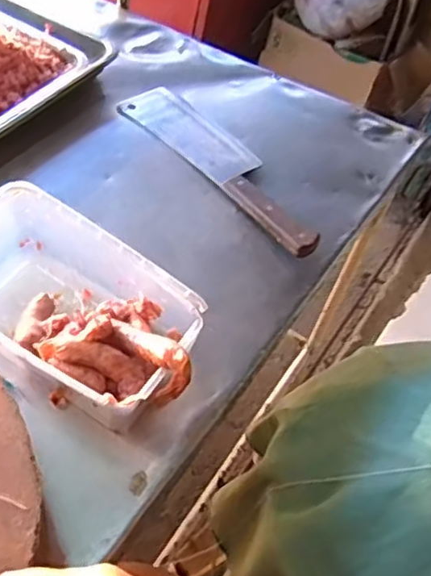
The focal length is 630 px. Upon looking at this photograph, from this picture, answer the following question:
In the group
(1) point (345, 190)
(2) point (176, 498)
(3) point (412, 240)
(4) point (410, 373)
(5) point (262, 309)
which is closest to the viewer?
(5) point (262, 309)

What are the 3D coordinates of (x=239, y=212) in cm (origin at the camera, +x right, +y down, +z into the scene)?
(2.5, -9.1, 76.0)

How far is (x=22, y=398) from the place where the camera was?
22.47 inches

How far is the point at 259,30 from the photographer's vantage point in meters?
1.827

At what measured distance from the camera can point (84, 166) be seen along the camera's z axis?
774 millimetres

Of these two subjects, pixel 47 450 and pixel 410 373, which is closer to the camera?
pixel 47 450

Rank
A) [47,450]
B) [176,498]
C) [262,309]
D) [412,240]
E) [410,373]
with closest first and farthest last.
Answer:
[47,450] → [262,309] → [410,373] → [176,498] → [412,240]

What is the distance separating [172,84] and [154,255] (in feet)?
1.117

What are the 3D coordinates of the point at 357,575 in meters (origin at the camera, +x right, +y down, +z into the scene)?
(0.129, 0.268, 0.616)

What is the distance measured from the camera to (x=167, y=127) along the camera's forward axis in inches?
33.37

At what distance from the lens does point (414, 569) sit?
24.09 inches

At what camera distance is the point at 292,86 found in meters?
0.953

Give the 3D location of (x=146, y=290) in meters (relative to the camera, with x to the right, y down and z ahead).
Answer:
(-0.071, 0.001, 0.623)

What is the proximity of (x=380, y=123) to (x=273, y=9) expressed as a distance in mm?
1009

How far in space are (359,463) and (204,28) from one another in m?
1.376

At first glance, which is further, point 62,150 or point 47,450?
point 62,150

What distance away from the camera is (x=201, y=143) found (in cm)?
83.0

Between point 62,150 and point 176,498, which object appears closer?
point 62,150

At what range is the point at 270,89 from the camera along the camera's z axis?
0.937 metres

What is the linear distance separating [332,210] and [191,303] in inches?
11.59

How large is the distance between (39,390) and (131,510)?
14.1cm

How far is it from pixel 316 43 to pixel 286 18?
0.114 metres

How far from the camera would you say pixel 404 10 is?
1.659 m
